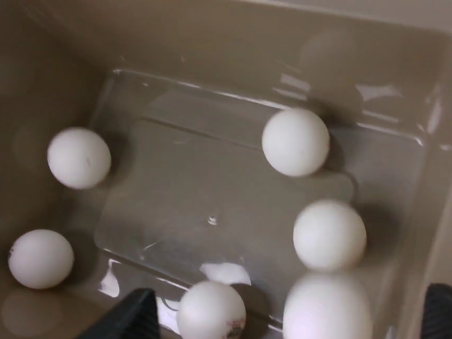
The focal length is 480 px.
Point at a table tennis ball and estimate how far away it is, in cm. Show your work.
Position in the image: (296, 137)
Endpoints: (295, 108), (295, 176)
Span in pixels = 176 − 108 = 68 px
True span ≈ 4.1 cm
Depth = focal length × true span / span in pixels = 480 × 4.1 / 68 = 28.9 cm
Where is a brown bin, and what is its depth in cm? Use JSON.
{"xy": [168, 72], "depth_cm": 35.0}
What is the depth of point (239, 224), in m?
0.31
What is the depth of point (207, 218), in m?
0.32
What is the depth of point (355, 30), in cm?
22.2
